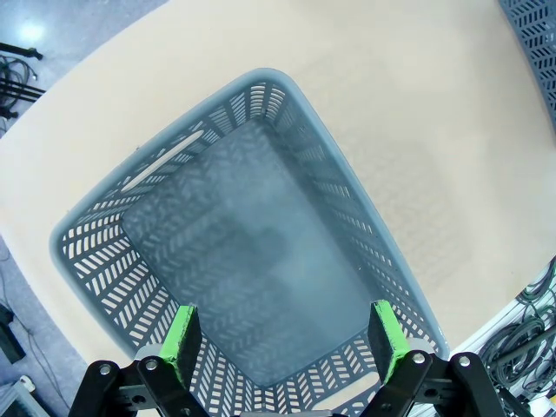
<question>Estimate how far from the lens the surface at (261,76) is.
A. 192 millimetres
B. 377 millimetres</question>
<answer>A</answer>
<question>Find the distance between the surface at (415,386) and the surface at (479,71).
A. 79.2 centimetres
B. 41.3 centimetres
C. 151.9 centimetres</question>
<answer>B</answer>
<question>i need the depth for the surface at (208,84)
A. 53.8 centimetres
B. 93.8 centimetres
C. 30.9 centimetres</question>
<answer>C</answer>
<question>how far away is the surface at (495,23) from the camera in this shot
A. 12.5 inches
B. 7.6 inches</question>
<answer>A</answer>
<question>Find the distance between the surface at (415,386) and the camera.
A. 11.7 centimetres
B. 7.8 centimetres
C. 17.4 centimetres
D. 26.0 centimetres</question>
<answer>B</answer>
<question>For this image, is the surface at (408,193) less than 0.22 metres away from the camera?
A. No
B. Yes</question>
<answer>A</answer>
